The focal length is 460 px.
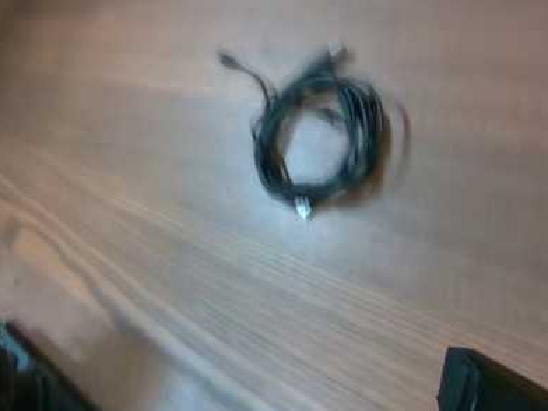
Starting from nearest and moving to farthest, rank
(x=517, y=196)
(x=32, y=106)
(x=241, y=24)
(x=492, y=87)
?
(x=517, y=196)
(x=492, y=87)
(x=241, y=24)
(x=32, y=106)

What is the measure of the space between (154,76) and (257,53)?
0.155 m

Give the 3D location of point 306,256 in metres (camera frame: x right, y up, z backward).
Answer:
(0.026, -0.042, -0.382)

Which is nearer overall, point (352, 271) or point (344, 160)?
point (352, 271)

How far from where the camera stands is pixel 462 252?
32.3 centimetres

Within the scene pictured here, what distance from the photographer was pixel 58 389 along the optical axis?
18.37 inches

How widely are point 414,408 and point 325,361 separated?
7.0cm

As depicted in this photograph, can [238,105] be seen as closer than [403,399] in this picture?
No

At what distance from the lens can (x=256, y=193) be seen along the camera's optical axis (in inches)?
16.71

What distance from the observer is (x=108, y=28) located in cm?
63.5

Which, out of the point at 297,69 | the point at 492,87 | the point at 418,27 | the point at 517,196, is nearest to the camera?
the point at 517,196

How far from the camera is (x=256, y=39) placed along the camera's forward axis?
47.3 centimetres

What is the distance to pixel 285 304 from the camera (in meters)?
0.381

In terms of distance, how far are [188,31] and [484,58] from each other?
33.5 cm

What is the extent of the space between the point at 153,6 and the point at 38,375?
47.9 cm

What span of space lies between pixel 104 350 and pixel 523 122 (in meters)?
0.442

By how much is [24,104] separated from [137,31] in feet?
0.894

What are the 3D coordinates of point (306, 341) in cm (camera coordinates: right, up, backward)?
(2.5, -10.8, -36.4)

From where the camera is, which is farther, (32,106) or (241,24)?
(32,106)

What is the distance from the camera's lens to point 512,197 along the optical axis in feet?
1.034

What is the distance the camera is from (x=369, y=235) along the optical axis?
0.359m

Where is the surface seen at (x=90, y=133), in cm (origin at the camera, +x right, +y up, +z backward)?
(-24.9, 9.8, -59.4)

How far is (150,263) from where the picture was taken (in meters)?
0.475
